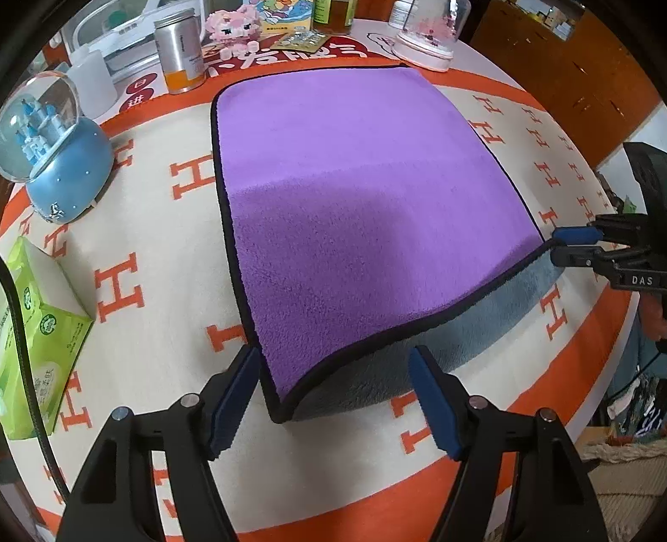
Prompt: Do you see a purple towel anywhere?
Response: yep

